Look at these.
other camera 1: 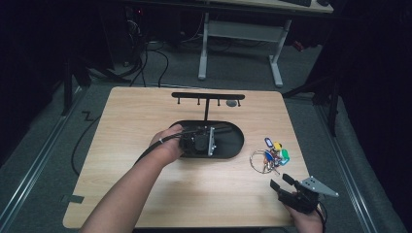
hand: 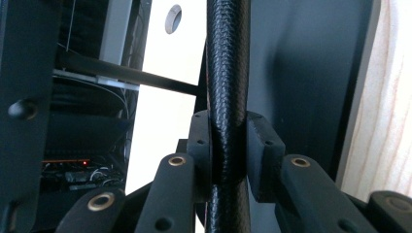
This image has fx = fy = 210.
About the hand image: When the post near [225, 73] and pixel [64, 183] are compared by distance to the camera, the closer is the post near [225, 73].
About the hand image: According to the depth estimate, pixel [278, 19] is 0.21 m from the camera.
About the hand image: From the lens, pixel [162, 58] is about 0.37 m away.
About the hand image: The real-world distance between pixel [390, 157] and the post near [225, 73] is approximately 0.14 m.
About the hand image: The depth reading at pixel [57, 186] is 1.50 m.
